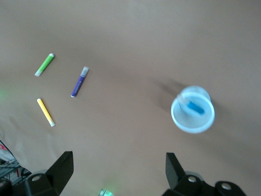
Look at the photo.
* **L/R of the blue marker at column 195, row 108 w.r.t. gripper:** Right.
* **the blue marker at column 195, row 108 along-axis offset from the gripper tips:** 21.6 centimetres.
